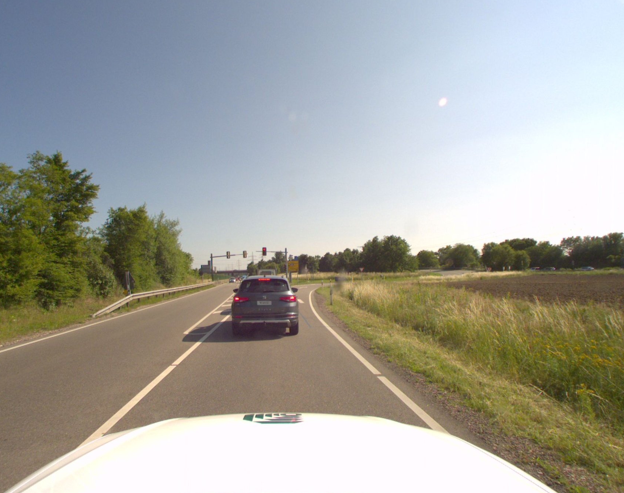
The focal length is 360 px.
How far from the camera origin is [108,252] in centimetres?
2603

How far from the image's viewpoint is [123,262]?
995 inches

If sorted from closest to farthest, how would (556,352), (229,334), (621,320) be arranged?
(556,352)
(621,320)
(229,334)

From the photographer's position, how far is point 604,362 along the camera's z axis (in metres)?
5.26

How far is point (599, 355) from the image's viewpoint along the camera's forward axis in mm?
6170

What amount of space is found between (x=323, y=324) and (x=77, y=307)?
43.0ft

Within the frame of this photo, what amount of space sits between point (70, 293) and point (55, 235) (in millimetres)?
2763

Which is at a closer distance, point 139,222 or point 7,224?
point 7,224

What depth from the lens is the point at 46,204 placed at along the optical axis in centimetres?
1540

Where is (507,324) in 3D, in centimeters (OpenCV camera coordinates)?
(380, 156, 754)

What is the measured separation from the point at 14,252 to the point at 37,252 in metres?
0.81

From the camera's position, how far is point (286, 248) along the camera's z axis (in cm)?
6037

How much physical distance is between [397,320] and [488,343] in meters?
5.29

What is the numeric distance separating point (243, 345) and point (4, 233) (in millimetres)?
12194

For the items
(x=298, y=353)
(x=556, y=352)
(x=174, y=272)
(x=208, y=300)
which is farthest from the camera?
(x=174, y=272)

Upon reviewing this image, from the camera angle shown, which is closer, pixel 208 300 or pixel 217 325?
pixel 217 325

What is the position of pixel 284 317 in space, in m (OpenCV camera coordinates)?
(-0.75, 1.78, 8.88)

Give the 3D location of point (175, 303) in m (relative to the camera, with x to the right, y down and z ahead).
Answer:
(-8.76, 3.54, 21.53)

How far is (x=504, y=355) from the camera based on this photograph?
6246 mm

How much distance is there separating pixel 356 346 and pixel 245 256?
63738 mm

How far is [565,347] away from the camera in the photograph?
228 inches

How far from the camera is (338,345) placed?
26.0 ft

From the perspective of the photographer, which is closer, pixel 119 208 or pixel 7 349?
pixel 7 349
